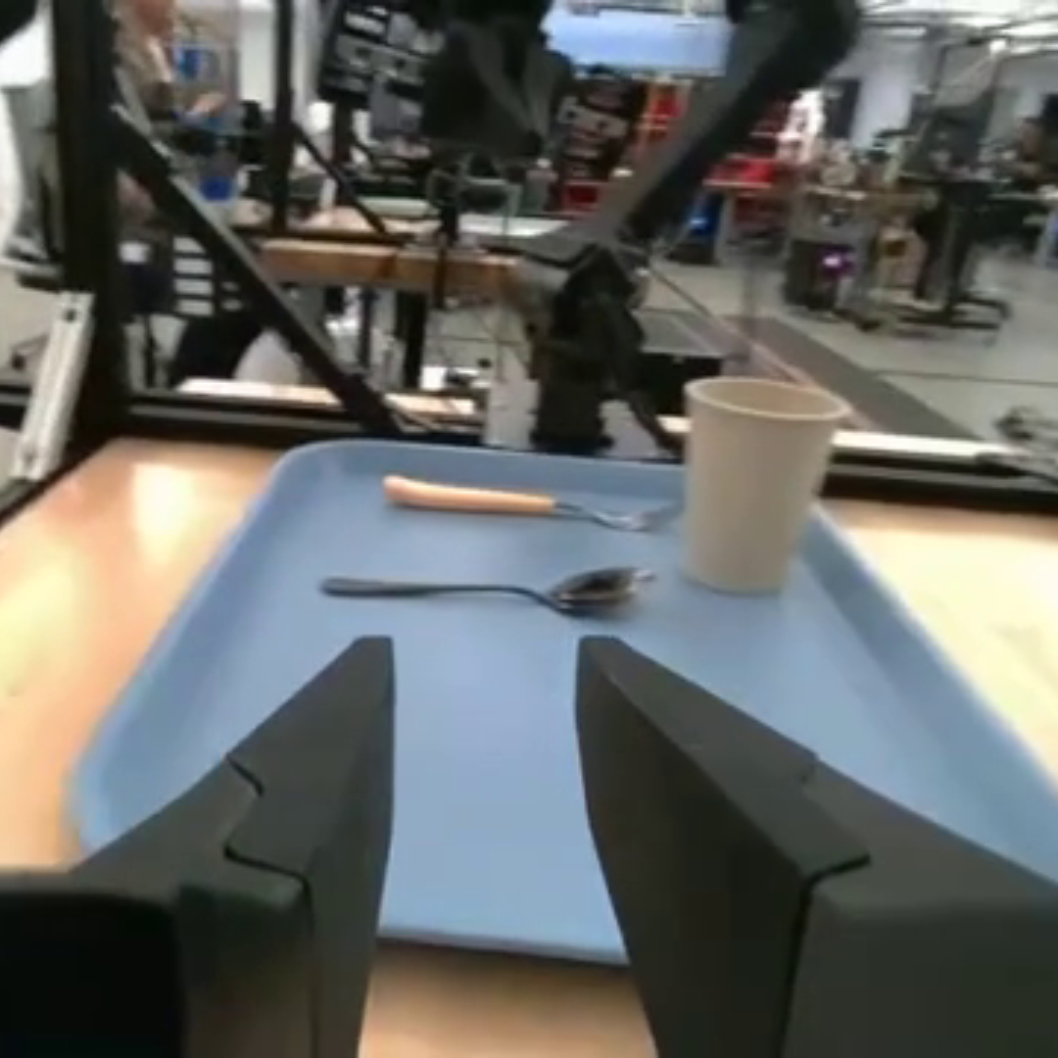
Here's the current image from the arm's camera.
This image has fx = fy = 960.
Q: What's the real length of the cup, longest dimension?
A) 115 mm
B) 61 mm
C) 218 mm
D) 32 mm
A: A
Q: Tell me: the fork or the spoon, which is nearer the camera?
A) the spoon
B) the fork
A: A
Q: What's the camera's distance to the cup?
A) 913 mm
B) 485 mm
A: B
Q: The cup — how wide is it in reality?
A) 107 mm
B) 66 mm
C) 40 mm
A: B
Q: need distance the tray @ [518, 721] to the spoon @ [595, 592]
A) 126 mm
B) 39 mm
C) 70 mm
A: A
